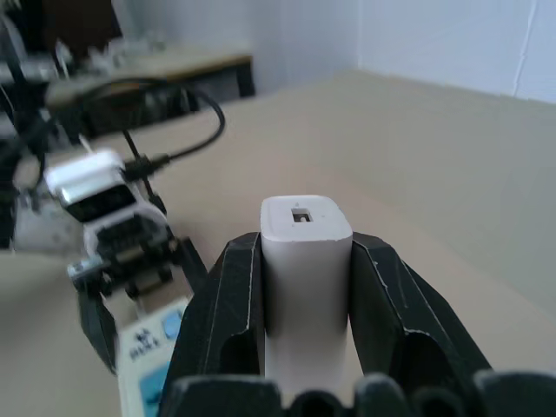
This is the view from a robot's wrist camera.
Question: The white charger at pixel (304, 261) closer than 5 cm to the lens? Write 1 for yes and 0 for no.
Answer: 0

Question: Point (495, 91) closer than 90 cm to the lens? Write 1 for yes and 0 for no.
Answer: 1

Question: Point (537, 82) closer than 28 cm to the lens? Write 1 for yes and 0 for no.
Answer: 0

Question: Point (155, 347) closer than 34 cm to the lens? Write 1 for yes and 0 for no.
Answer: 1

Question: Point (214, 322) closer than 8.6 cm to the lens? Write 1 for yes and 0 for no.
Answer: 1

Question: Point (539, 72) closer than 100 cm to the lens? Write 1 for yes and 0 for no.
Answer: 1

